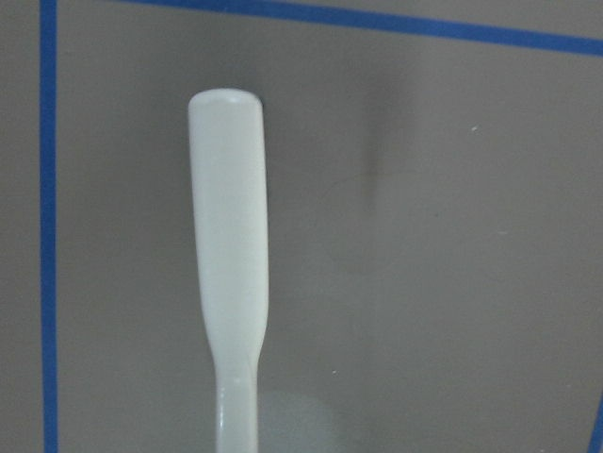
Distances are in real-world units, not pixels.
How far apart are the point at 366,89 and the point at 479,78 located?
71mm

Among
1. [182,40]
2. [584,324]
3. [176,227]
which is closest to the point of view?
[182,40]

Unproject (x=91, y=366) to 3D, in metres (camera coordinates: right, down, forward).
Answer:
(-0.148, 0.099, 0.305)

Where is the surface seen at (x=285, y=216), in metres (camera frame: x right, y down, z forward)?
(-0.012, -0.006, 0.288)

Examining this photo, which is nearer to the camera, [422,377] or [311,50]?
[311,50]

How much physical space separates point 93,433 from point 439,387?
253 millimetres

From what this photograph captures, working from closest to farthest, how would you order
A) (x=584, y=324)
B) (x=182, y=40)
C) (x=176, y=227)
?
(x=182, y=40), (x=176, y=227), (x=584, y=324)

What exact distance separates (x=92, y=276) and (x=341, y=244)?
6.62 inches

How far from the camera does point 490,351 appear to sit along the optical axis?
1.021 ft

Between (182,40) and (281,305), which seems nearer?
(182,40)

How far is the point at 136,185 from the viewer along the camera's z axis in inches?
11.06

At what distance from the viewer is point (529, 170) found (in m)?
0.286

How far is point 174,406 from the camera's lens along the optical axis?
31.4cm

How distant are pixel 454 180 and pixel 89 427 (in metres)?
0.311

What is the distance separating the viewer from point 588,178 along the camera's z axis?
28.9 cm

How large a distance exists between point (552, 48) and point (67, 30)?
11.72 inches

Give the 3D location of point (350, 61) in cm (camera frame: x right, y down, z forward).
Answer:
(2.9, -10.1, 26.9)

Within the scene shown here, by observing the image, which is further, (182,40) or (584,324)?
(584,324)

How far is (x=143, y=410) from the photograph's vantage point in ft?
1.028

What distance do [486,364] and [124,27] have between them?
0.328 m

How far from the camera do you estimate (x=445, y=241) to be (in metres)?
0.294

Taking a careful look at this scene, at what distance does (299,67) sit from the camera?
0.883 feet

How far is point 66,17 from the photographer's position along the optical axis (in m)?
0.259
